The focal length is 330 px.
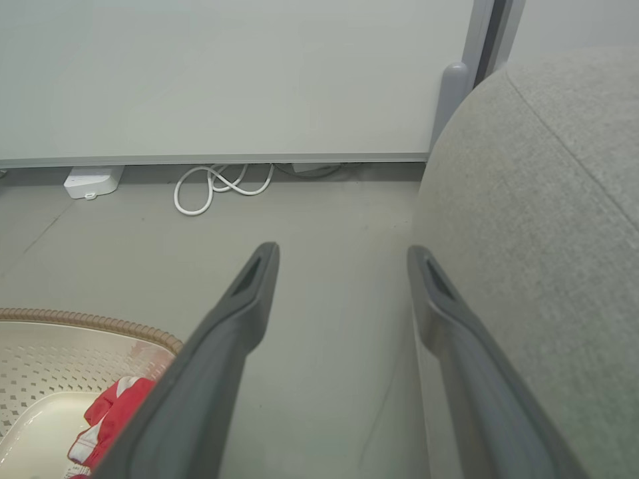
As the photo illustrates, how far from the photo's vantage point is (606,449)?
8.5 centimetres

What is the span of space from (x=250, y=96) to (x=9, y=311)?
0.429 metres

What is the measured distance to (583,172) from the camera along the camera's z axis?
0.425 ft

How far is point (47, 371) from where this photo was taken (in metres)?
0.370

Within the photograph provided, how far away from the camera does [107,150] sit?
2.148ft

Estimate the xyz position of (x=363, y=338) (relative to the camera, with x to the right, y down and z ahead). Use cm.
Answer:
(5.9, 13.5, 44.2)

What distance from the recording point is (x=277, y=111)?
0.573m

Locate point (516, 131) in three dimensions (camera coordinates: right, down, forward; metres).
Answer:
(0.113, -0.062, 0.177)

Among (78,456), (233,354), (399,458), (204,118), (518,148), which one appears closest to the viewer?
(233,354)

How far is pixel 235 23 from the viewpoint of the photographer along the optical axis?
0.480 m

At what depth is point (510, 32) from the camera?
0.454 m

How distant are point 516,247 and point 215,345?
136 mm

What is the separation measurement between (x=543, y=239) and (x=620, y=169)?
41 millimetres

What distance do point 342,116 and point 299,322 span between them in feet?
1.175

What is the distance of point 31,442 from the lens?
37.3cm

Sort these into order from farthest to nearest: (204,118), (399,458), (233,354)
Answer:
(204,118) > (399,458) > (233,354)

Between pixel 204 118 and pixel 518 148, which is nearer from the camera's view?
pixel 518 148

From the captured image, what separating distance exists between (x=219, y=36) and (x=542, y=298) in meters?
0.552

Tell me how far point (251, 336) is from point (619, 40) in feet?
2.240

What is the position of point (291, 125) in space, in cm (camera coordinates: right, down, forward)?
(-5.0, -20.6, 59.0)

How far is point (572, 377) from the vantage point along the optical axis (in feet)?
0.333

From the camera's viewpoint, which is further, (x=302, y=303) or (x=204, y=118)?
(x=204, y=118)
